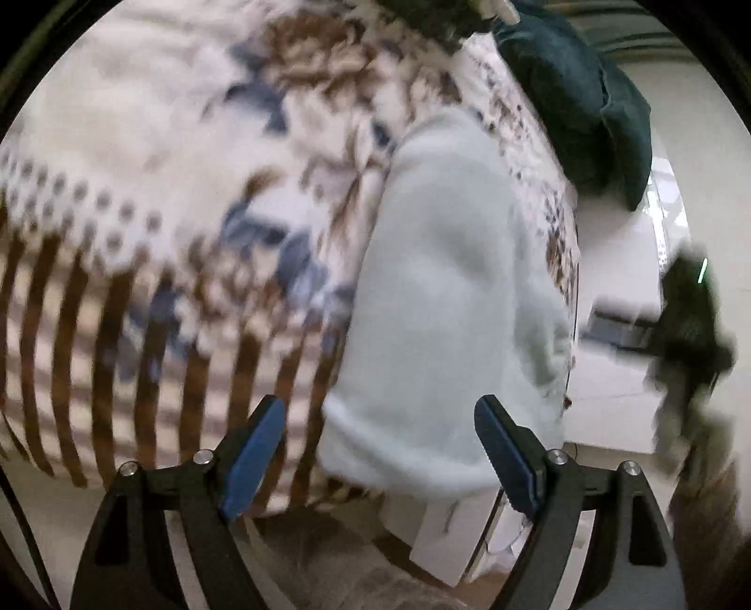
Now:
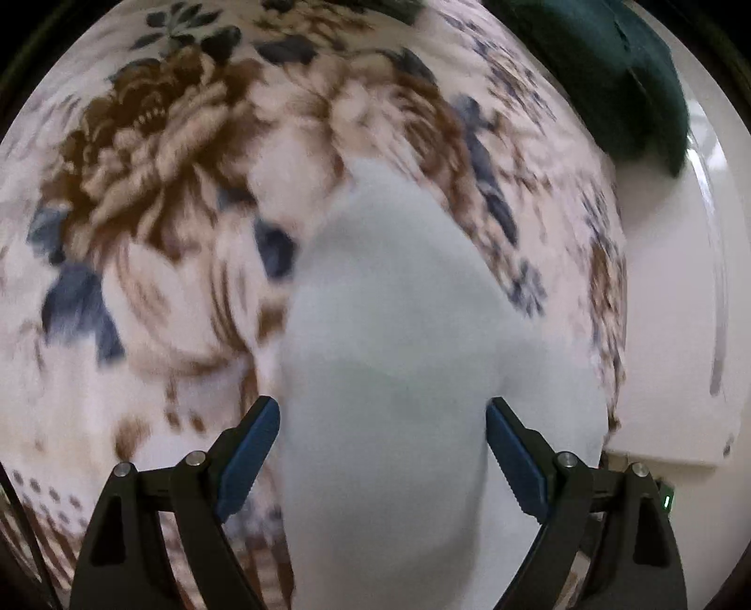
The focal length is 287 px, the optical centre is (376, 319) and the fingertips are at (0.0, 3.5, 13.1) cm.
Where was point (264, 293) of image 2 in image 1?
[372, 150]
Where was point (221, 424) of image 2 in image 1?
[332, 200]
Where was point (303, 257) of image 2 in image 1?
[391, 144]
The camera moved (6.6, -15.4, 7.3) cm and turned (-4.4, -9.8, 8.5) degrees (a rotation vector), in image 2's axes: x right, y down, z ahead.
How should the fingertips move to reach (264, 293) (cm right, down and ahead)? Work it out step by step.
Same point in image 1: (372, 150)
Lens distortion: too large to triangulate
Depth by eye ≈ 13.6 cm
Right of the camera ≈ -5.6 cm
Down from the camera ≈ -1.3 cm
Offset = (right, down, depth) - fingertips = (-5.6, -1.3, 13.6) - (0.0, 3.5, 13.1) = (-5.6, -4.8, 0.5) cm
Between the fingers? no
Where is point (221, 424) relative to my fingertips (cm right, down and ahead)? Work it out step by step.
Same point in image 1: (332, 200)
Lens distortion: too large to triangulate
Depth by eye ≈ 12.4 cm
Right of the camera ≈ -8.0 cm
Down from the camera ≈ 5.4 cm
Offset = (right, down, depth) - fingertips = (-8.0, 5.4, 12.4) - (0.0, 3.5, 13.1) = (-8.0, 1.9, -0.7) cm
Between the fingers? no
